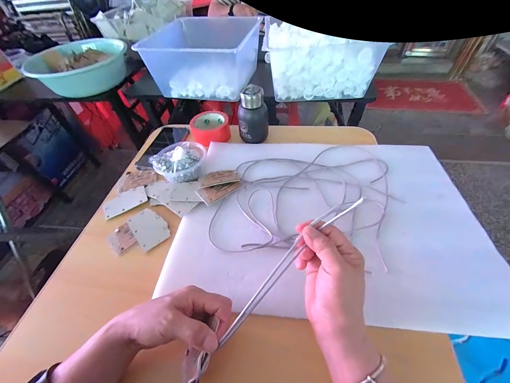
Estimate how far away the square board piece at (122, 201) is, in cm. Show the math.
Edge pixels: (103, 211), (145, 192)
True size: about 9.7 cm
Size in the image = sqrt((145 - 103)^2 + (211 - 192)^2) = 46 px
Focal length: about 220 px
Depth = focal length * true size / size in the image = 220 * 9.7 / 46 = 46.4 cm
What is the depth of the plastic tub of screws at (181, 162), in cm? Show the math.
Edge pixels: (149, 159), (204, 159)
True size: about 11.8 cm
Size in the image = 204 - 149 = 55 px
Depth = focal length * true size / size in the image = 220 * 11.8 / 55 = 47.2 cm
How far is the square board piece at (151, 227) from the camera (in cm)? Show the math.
Edge pixels: (139, 211), (159, 244)
True size: about 7.0 cm
Size in the image = sqrt((159 - 139)^2 + (244 - 211)^2) = 39 px
Depth = focal length * true size / size in the image = 220 * 7.0 / 39 = 39.5 cm
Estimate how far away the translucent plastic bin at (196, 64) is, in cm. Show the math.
Edge pixels: (132, 48), (258, 48)
True size: about 39.9 cm
Size in the image = 258 - 132 = 126 px
Depth = focal length * true size / size in the image = 220 * 39.9 / 126 = 69.7 cm
